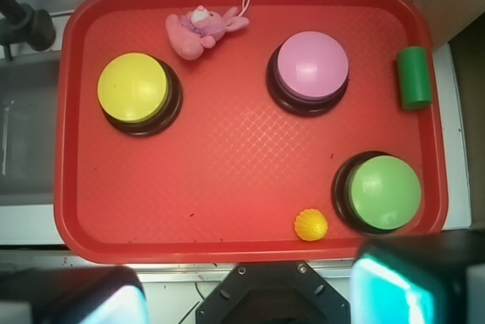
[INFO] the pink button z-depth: 278 mm.
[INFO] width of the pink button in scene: 72 mm.
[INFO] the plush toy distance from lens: 283 mm.
